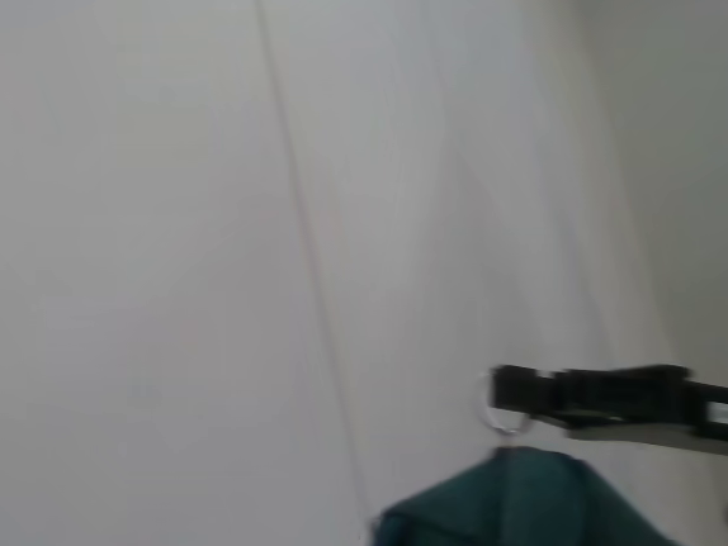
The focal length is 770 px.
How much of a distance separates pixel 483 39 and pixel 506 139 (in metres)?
0.171

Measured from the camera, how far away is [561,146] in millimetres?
1405

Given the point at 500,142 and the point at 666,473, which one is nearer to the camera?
the point at 500,142

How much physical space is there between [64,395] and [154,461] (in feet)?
0.267

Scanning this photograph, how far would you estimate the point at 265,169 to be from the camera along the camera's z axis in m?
0.721

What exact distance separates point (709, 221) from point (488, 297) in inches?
31.24

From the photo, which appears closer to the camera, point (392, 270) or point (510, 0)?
point (392, 270)

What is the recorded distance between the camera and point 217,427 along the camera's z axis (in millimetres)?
591

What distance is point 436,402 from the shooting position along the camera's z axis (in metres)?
0.846

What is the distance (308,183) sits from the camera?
0.768 metres

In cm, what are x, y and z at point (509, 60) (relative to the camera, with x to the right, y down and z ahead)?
(24.3, -35.8, 131.1)

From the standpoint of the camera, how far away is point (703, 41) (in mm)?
1605

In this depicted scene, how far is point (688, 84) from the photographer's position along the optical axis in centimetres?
161.8

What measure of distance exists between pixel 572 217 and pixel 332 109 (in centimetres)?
65.1

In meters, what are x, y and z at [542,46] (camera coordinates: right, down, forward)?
(0.335, -0.427, 1.472)

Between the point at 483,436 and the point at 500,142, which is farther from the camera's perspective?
the point at 500,142

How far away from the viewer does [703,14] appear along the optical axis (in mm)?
1605
